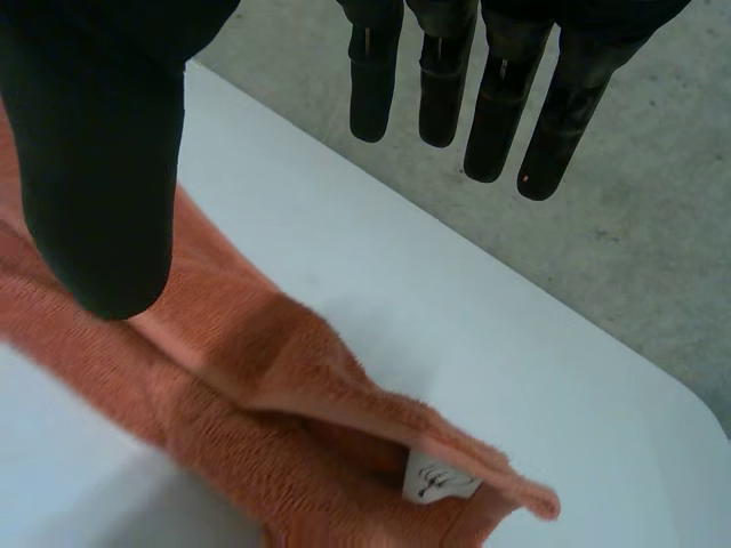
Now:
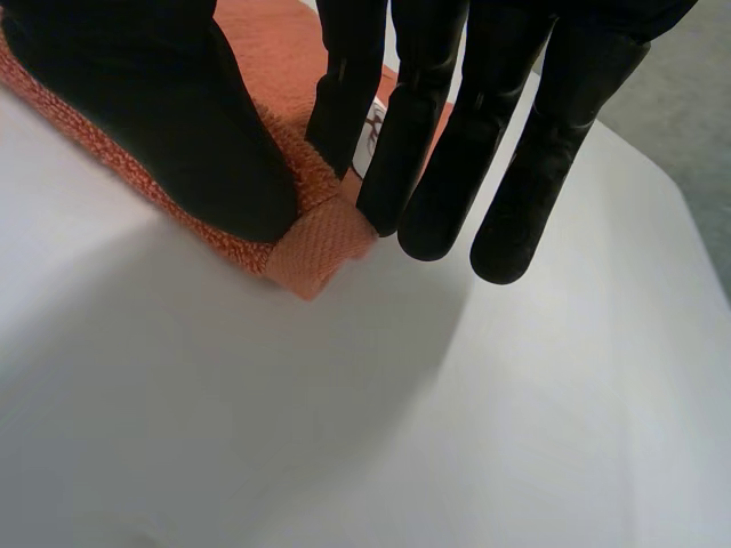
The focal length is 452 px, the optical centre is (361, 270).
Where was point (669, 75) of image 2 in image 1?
[684, 309]
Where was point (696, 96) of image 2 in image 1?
[713, 327]
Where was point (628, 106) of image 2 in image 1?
[649, 332]
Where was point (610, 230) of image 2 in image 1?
[674, 522]
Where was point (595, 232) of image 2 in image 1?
[662, 533]
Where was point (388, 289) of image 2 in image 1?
out of view
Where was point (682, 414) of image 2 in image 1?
out of view
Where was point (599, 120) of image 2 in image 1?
[622, 342]
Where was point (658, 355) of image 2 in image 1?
out of view
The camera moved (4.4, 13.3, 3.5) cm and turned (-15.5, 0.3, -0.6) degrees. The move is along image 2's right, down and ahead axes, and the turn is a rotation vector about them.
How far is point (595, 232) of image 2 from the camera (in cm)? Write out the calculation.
Same point in image 1: (662, 533)
Lens distortion: small
With the camera's turn undone = (662, 533) rotated by (15.5, -0.3, 0.6) degrees = (625, 391)
Shift in y = 391 - 232 = 159 px
Pixels from centre = 391 - 270 = 121 px
Depth = (focal length * move down - pixels from centre * move ahead) / shift = (452 * 13.3 - 121 * 3.5) / 159 = (6011.6 - 423.5) / 159 = 5588.1 / 159 = 35.1 cm
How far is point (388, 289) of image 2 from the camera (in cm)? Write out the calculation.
Same point in image 1: out of view, so can't triangulate
Estimated depth ~ 20.7 cm
